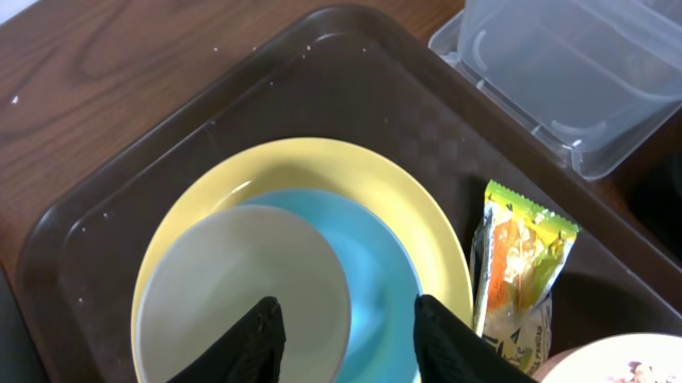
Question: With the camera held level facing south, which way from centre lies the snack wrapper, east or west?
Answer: west

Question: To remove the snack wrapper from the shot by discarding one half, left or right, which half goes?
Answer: right

